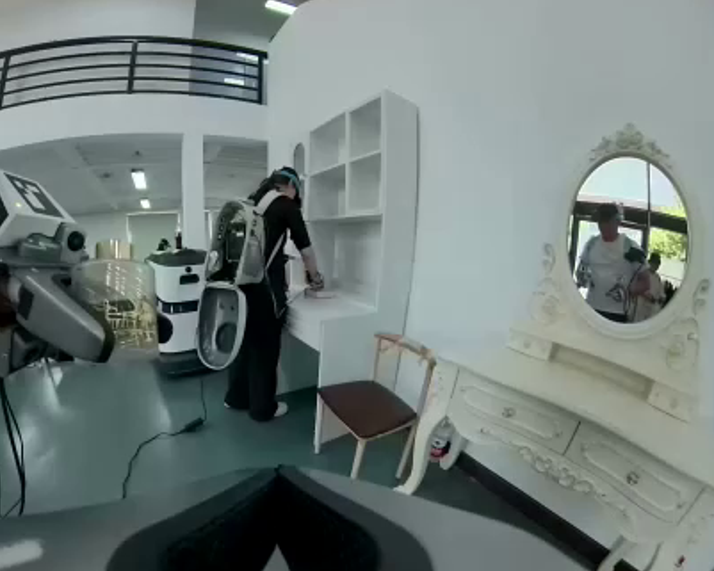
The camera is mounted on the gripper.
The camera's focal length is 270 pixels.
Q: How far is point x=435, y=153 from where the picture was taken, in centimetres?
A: 150 centimetres
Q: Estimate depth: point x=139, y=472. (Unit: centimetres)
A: 88 centimetres
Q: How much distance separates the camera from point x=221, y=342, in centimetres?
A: 130 centimetres
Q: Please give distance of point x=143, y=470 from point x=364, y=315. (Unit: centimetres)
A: 149 centimetres
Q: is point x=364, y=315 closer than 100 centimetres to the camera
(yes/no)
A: No
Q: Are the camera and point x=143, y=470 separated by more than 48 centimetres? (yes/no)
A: Yes
